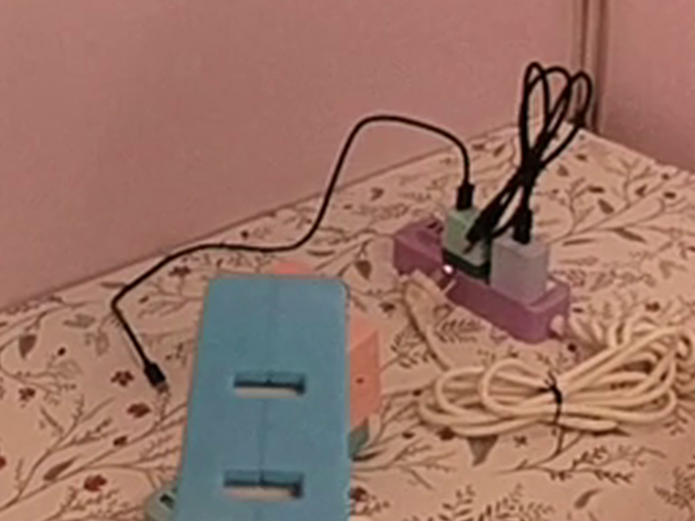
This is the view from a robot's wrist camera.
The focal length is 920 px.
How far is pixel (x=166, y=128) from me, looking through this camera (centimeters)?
Estimated at 75.5 cm.
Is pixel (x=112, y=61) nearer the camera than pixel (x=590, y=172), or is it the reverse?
Pixel (x=112, y=61) is the nearer one.
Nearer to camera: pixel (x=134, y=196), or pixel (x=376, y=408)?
Going with pixel (x=376, y=408).
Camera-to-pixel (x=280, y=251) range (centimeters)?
It's about 80.4 cm away.
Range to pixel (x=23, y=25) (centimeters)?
Roughly 63.9 cm.
